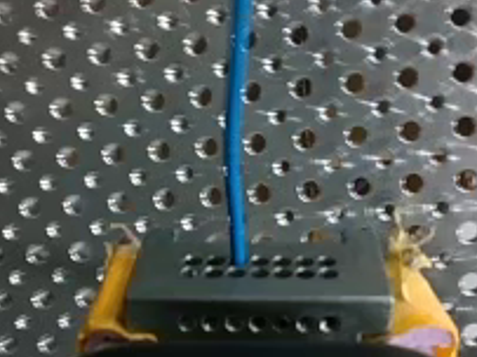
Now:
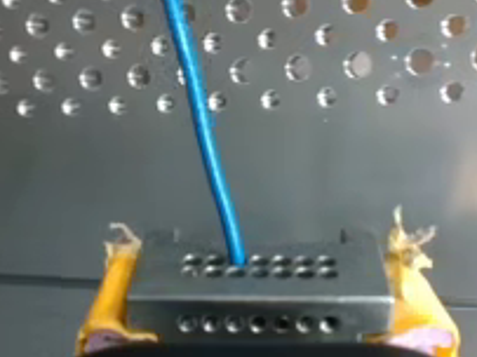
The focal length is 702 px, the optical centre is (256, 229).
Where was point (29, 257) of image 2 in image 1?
out of view
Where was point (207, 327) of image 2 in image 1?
moved
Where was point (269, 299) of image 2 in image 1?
moved
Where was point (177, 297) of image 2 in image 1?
moved
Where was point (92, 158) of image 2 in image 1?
out of view
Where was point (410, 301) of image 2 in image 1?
on the gripper
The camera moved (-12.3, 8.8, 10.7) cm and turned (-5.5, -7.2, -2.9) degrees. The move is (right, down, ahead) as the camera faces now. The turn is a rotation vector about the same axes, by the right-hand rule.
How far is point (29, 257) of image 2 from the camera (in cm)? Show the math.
Match in image 1: out of view, so can't triangulate
Estimated depth ~ 28.8 cm
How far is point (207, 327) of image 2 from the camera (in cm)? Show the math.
Match in image 1: it moved, so can't triangulate
Estimated depth ~ 11.2 cm
